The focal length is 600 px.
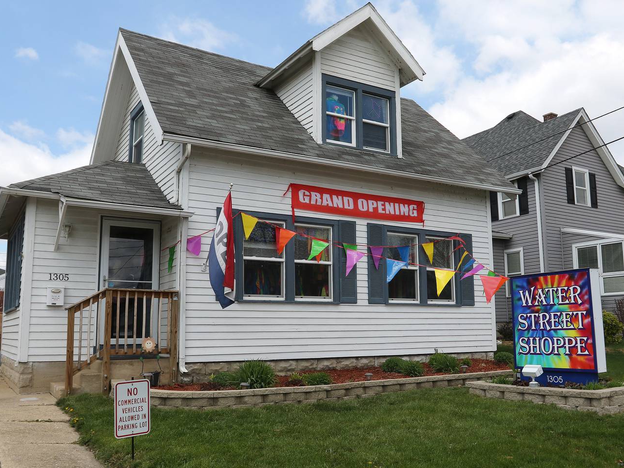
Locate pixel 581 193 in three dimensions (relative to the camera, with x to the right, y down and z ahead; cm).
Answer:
(1013, -153, 2239)

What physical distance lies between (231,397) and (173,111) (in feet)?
16.8

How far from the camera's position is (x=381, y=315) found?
11825 millimetres

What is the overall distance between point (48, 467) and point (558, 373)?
22.3 ft

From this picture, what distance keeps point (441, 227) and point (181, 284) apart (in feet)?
19.4

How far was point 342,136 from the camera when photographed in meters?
12.4

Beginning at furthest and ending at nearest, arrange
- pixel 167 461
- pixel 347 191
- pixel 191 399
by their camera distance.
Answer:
pixel 347 191 → pixel 191 399 → pixel 167 461

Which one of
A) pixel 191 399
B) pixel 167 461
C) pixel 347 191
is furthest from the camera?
pixel 347 191

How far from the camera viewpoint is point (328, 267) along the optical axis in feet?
37.6

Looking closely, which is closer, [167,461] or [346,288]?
[167,461]

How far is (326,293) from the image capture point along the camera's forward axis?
1137 centimetres

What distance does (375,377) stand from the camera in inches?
406

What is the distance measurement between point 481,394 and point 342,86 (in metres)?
6.71

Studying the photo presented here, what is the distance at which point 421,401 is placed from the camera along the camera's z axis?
8724 millimetres

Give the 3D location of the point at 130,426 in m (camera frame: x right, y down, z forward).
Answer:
(-1.72, 1.83, 5.66)

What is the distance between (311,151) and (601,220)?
16.0 metres

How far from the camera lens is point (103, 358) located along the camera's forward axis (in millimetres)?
9083

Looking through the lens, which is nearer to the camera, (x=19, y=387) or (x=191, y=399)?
(x=191, y=399)

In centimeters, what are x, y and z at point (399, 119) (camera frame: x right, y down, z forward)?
(190, -250, 1302)

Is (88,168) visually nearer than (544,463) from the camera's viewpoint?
No

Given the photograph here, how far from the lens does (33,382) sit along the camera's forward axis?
991 cm

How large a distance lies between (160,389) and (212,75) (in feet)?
24.1

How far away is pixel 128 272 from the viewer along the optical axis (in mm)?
10950
